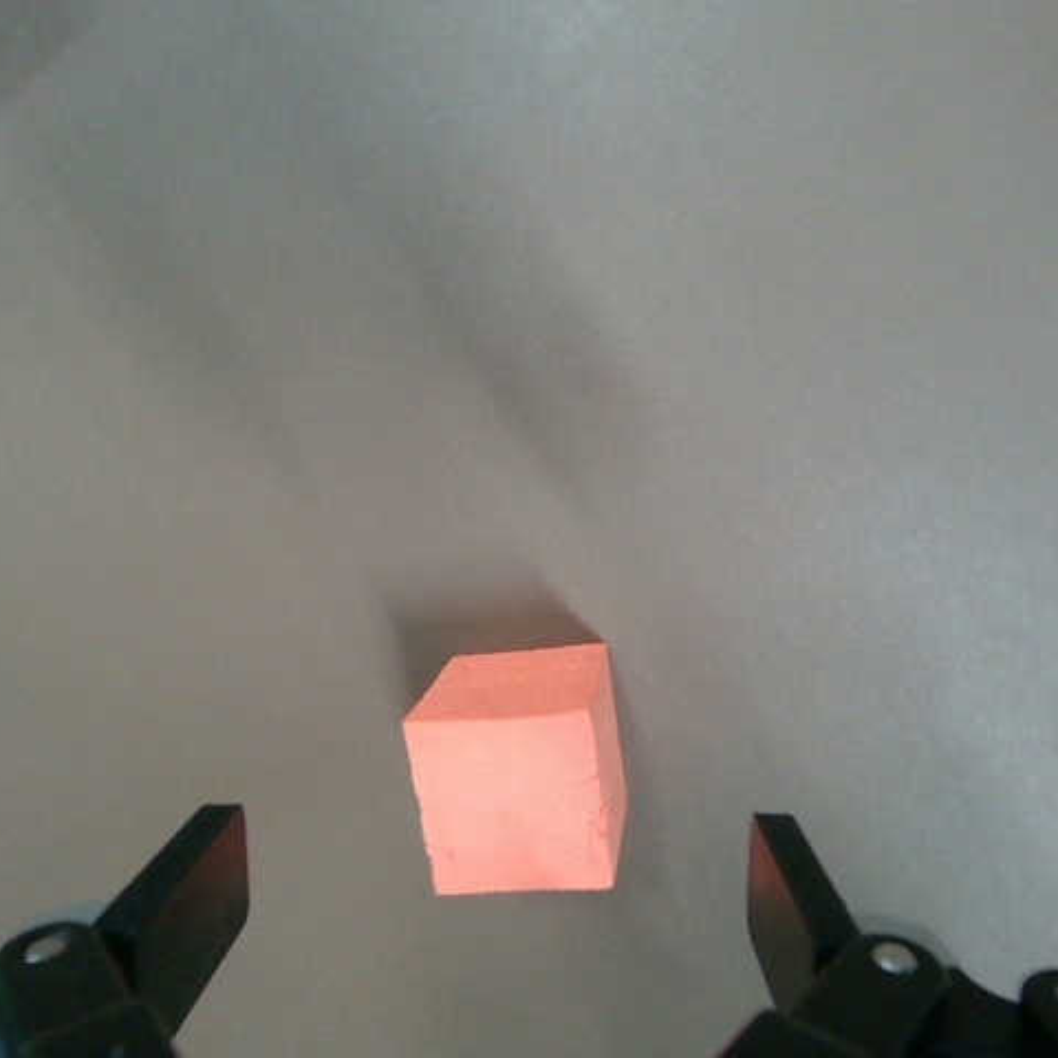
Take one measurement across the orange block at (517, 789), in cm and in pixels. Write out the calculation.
Real span ≈ 8.1 cm
Edges: (501, 652), (530, 891)
Span in pixels = √((530 − 501)² + (891 − 652)²) = 241 px
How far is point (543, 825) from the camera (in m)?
0.264
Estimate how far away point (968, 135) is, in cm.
25.8
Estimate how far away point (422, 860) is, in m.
0.341
